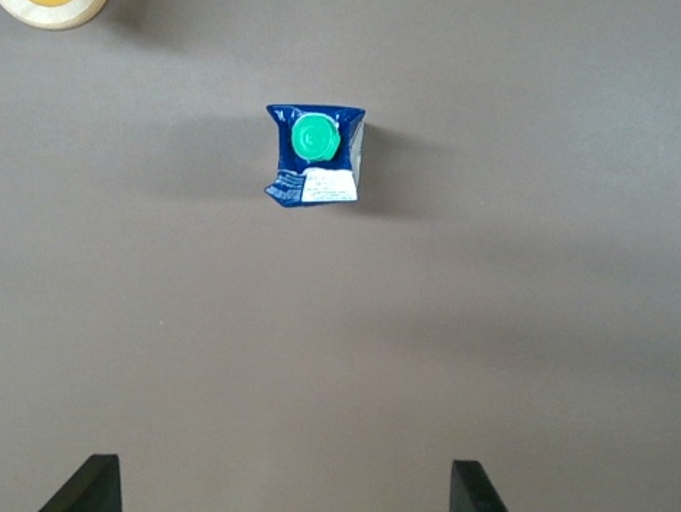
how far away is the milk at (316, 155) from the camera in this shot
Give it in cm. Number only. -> 38.9
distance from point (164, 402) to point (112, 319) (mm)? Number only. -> 113
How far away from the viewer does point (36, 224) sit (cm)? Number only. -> 60.3
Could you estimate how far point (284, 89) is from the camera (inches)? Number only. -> 22.7
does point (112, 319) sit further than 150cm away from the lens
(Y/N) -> N
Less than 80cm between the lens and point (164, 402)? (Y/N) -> Y
